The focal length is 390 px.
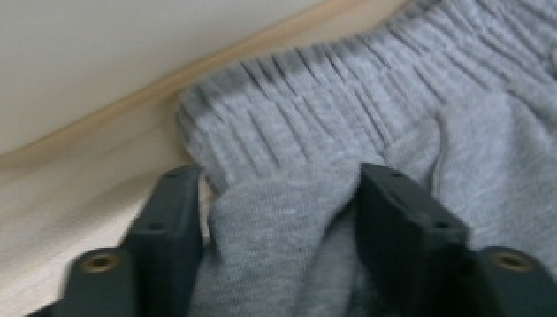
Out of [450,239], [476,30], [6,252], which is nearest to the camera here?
[450,239]

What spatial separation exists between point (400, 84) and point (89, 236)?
0.338 ft

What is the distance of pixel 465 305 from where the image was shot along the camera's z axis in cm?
6.7

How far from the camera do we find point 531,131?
108mm

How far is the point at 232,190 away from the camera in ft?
0.29

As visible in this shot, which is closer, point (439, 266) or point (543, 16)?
point (439, 266)

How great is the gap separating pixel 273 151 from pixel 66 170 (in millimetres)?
67

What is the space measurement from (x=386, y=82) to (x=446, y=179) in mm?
35

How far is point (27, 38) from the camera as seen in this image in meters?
0.08

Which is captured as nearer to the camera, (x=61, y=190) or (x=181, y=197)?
(x=181, y=197)

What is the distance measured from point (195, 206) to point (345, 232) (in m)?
0.04

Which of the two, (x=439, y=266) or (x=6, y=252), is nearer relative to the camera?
(x=439, y=266)

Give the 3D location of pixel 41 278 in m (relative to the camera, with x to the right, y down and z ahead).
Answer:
(-0.066, 0.034, 0.101)

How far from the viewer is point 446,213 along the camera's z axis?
75mm

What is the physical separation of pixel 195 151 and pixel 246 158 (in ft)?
0.05

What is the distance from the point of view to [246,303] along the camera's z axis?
0.261 feet

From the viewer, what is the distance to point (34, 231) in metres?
0.11

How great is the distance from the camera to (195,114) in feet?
0.34

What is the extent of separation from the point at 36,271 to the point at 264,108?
7.9 centimetres

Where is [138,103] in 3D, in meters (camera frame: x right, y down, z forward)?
(-0.048, -0.019, 0.128)

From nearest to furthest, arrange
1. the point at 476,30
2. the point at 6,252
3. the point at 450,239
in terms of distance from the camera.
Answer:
the point at 450,239 → the point at 6,252 → the point at 476,30

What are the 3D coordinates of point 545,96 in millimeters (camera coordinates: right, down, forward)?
(76, -18, 116)

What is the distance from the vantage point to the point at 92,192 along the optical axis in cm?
11.4
